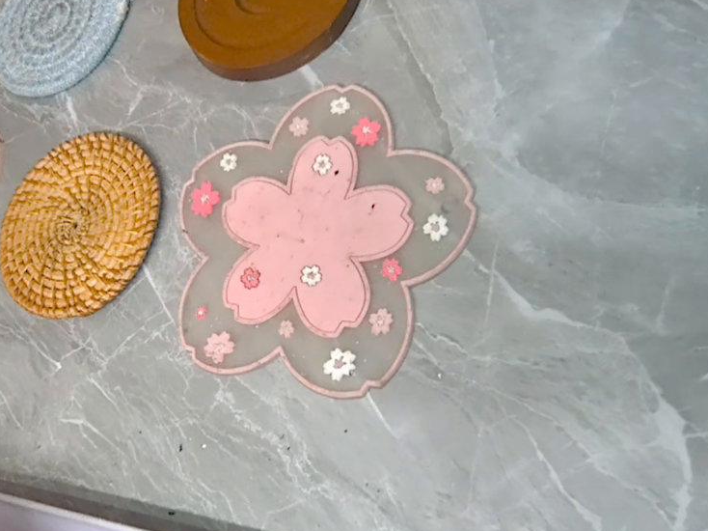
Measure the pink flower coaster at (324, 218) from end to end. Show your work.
Real size ≈ 14.5 cm
Edge pixels: (239, 373), (383, 107)
Apparent size = √((383 − 239)² + (373 − 107)²) = 302 px
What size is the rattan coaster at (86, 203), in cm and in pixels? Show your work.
Real size ≈ 10.7 cm
Edge pixels: (35, 314), (124, 137)
Apparent size = √((124 − 35)² + (314 − 137)²) = 198 px
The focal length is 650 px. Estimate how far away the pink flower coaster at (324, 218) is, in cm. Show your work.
Distance from the camera = focal length × real size / apparent size = 650 × 14.5 / 302 = 31.2 cm
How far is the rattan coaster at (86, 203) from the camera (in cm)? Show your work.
Distance from the camera = focal length × real size / apparent size = 650 × 10.7 / 198 = 35.1 cm
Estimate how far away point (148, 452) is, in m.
0.321
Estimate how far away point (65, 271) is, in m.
0.362
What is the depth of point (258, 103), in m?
0.359
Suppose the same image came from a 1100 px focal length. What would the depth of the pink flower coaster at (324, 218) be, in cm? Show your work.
Distance from the camera = focal length × real size / apparent size = 1100 × 14.5 / 302 = 52.8 cm
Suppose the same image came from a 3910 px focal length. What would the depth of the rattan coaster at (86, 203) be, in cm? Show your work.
Distance from the camera = focal length × real size / apparent size = 3910 × 10.7 / 198 = 211.3 cm
